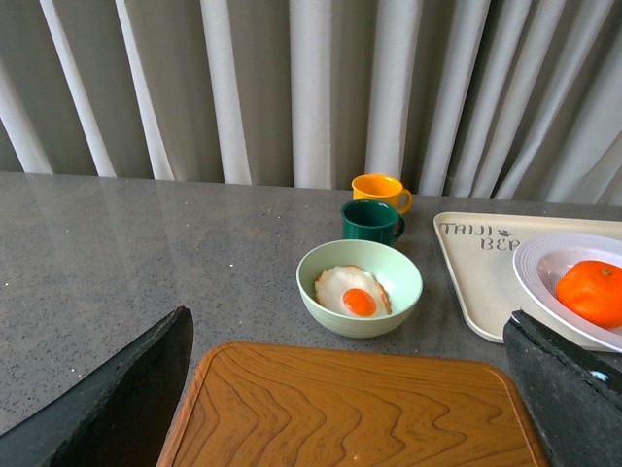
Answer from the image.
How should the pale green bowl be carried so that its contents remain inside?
Grip it securely and keep it level.
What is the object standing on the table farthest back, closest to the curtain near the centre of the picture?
It is a yellow-orange mug with a handle on its right side.
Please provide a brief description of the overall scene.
A grey speckled table stands before a pale, pleated curtain, with a brown wood-grained board in the foreground. Near the centre are a pale green bowl holding what looks like a fried egg and two mugs, one green and one yellow-orange. On the right, a cream tray with lettering lies beneath a white dish containing an orange fruit.
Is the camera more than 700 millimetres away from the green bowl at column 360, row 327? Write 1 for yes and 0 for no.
0
